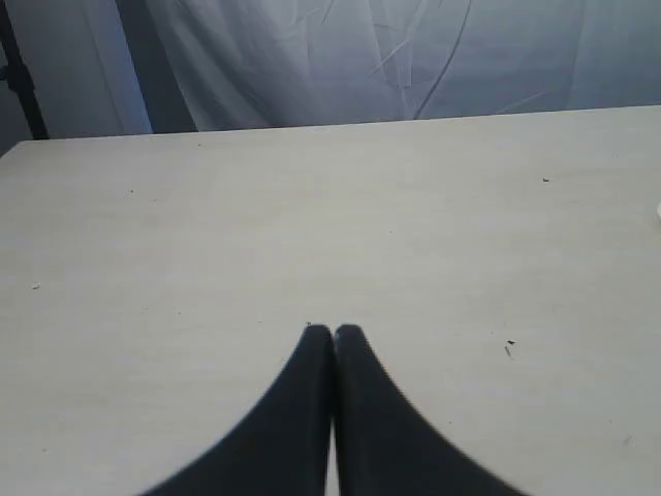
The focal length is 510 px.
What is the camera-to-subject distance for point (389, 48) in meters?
0.775

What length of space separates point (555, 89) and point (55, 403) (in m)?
0.777

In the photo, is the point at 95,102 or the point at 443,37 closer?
the point at 443,37

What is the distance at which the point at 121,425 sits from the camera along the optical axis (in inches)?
12.22

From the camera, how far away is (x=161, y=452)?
0.963ft

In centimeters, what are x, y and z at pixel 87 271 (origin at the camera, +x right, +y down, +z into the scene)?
(-20.9, 4.0, 44.3)

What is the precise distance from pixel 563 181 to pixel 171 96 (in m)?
0.738

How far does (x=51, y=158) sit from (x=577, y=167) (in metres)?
0.623

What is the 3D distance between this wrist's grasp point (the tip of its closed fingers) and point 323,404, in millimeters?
37

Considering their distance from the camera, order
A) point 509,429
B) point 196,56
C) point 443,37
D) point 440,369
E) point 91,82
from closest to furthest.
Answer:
point 509,429
point 440,369
point 443,37
point 196,56
point 91,82

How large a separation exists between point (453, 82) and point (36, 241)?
61.4cm

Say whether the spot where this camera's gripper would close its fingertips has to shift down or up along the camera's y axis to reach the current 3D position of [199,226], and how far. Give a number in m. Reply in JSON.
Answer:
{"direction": "up", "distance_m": 0.030}

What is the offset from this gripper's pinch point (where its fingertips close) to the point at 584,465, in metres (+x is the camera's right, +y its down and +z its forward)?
(0.133, 0.095, 0.151)

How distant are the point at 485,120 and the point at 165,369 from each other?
506 mm

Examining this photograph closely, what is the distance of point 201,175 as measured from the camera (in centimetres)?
58.6

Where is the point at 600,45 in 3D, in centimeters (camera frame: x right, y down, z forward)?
(40.2, -26.4, 75.9)

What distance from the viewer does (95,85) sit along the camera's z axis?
0.999 m

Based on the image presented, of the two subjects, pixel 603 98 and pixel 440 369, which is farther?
pixel 603 98

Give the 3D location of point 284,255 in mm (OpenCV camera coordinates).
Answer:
(-39, 27, 443)

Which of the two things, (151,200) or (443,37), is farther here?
(443,37)

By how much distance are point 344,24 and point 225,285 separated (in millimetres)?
503

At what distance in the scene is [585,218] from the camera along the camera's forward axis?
1.514 ft

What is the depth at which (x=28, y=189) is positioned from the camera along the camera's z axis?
58.0 centimetres

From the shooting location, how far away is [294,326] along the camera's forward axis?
37.0 centimetres

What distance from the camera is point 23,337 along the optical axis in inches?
14.93

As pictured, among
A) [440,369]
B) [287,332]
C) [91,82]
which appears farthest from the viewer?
[91,82]

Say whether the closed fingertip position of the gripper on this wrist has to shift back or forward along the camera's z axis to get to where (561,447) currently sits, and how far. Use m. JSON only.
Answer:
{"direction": "forward", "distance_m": 0.160}
